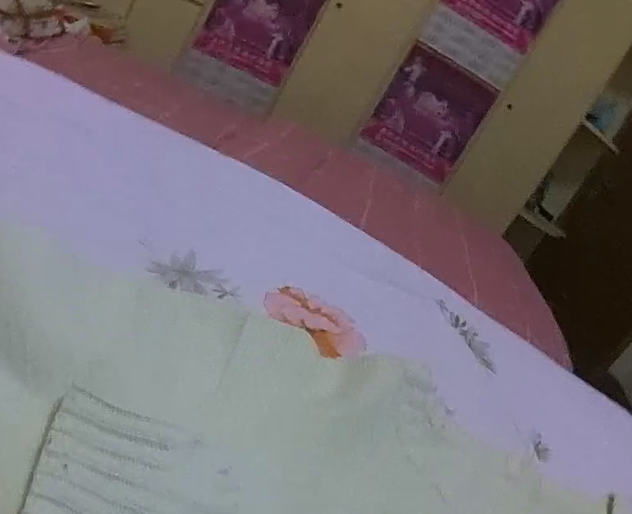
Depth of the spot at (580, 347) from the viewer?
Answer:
3.25 m
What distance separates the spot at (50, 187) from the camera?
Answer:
0.28 m
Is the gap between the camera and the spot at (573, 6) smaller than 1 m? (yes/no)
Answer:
no
